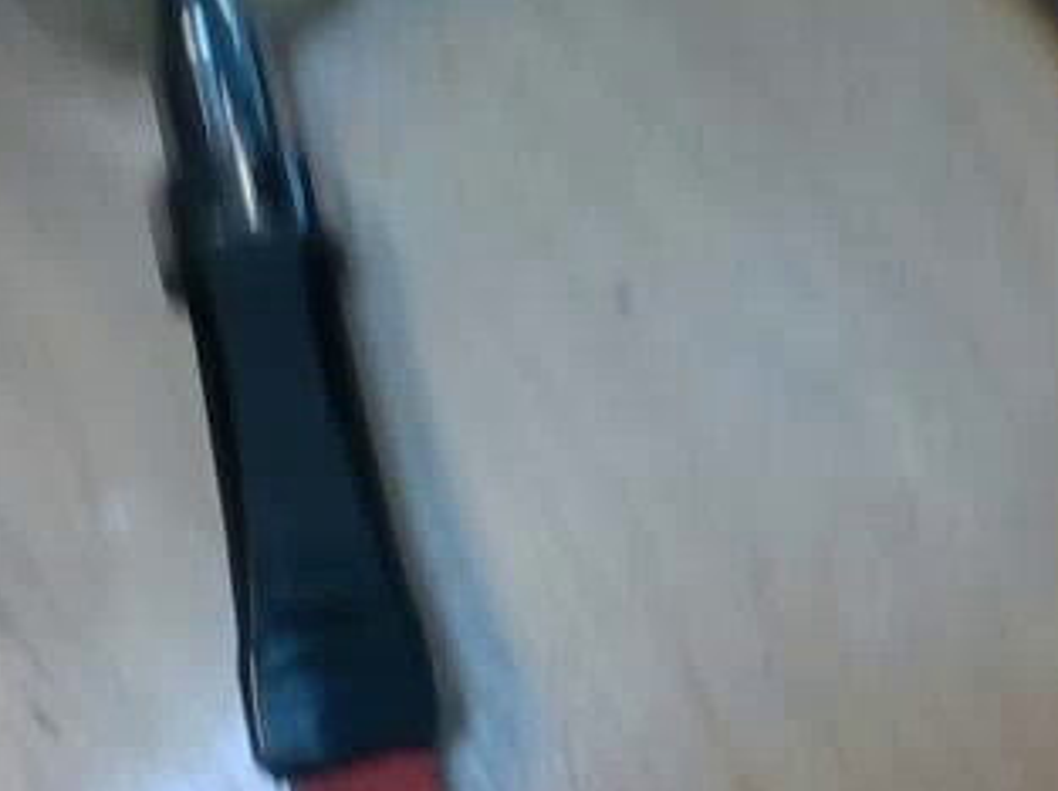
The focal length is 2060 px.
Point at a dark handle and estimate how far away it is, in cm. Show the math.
Pixel: (336, 657)
Edge pixels: (259, 237), (352, 763)
Size in the image = √((352 - 259)² + (763 - 237)²) = 534 px
Physical size ≈ 7.2 cm
Depth = focal length · physical size / size in the image = 2060 · 7.2 / 534 = 27.8 cm
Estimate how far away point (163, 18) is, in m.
0.280
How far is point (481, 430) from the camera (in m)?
0.301
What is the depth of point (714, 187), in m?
0.303
